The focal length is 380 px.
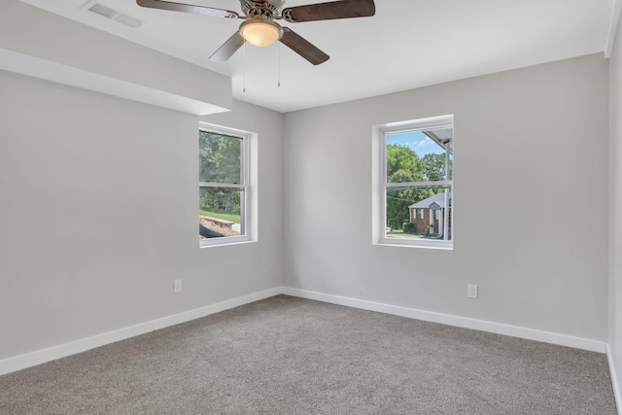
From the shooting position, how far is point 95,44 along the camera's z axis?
8.64 feet

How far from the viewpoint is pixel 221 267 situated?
4195 millimetres

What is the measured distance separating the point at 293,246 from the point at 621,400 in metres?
3.48

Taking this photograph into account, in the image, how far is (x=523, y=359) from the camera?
2.86m

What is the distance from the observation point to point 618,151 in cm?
239

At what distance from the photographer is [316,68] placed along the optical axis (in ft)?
10.9

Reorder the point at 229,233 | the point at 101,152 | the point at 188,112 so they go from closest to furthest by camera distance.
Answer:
the point at 101,152, the point at 188,112, the point at 229,233

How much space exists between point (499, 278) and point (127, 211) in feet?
11.0

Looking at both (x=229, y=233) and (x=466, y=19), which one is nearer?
(x=466, y=19)

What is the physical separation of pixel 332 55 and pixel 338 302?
8.95 ft

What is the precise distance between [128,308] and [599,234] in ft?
12.9

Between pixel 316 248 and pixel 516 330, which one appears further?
pixel 316 248

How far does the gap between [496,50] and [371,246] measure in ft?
7.30

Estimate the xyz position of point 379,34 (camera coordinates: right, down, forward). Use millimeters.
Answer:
(480, -1213, 2678)

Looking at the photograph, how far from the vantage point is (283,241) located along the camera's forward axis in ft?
16.4

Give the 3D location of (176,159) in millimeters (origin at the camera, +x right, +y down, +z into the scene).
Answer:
(-1320, -467, 3744)

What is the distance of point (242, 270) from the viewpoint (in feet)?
14.6

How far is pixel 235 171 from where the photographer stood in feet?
15.0

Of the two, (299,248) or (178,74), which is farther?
(299,248)

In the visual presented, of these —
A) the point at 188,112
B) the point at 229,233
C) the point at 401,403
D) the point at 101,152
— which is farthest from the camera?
the point at 229,233

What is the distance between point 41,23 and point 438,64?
289 cm

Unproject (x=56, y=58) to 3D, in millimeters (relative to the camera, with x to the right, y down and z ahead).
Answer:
(-1643, -961, 2469)

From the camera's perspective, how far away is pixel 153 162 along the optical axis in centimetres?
354
